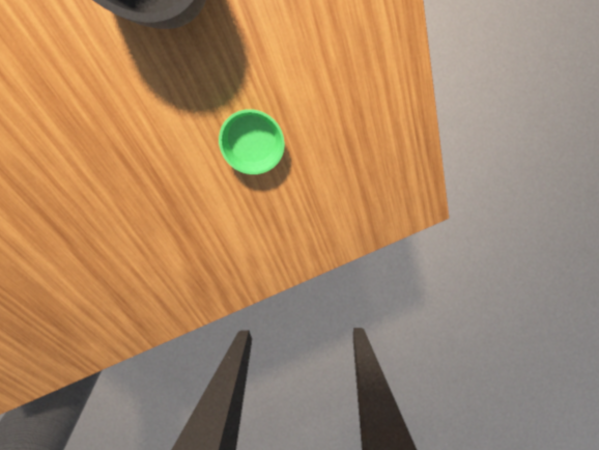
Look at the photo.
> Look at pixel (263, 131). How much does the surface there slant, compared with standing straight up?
approximately 90 deg
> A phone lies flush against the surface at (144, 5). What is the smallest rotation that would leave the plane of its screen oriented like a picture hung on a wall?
approximately 90 deg
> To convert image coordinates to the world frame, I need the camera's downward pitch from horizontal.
approximately 62 deg
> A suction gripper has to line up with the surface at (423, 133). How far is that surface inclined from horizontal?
approximately 0 deg
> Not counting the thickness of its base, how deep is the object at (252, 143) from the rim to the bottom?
approximately 1.8 cm
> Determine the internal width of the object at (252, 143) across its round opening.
approximately 5.2 cm
